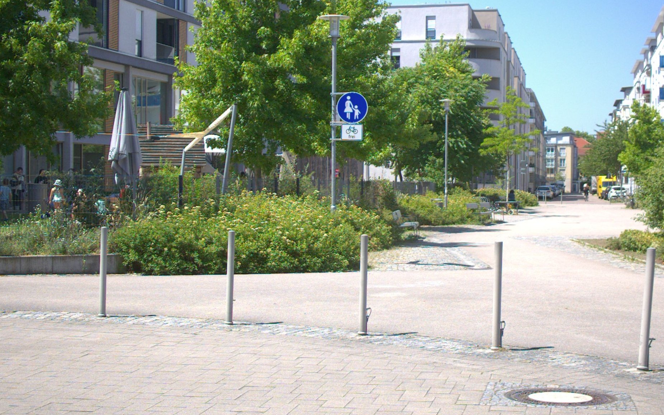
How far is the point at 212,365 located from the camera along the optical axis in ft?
33.4

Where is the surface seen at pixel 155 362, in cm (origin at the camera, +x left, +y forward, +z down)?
(147, 1027, 129)

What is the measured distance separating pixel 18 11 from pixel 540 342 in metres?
14.2

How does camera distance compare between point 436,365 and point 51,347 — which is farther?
point 51,347

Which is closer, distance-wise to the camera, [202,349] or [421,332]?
[202,349]

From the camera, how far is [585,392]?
8.97 metres

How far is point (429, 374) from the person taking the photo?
980 centimetres

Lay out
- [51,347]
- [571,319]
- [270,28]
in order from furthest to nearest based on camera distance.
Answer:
[270,28]
[571,319]
[51,347]

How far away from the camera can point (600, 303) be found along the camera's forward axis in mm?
15163

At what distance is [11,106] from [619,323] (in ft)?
43.8

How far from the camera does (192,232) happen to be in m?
19.9

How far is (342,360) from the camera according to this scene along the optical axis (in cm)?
1046

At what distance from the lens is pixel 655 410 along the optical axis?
330 inches

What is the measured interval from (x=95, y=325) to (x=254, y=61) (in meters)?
17.2

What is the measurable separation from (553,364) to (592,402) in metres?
1.63

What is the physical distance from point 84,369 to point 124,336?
196 cm

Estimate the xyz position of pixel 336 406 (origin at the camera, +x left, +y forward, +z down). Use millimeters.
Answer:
(-27, 8331, 1343)

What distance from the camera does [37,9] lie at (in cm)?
2330

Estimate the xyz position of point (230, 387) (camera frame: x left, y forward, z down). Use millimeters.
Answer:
(753, 9119, 1329)

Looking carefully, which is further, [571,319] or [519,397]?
[571,319]

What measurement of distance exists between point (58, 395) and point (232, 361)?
1944 mm

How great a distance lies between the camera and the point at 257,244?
2037 centimetres

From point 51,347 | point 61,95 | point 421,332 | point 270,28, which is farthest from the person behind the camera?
point 270,28
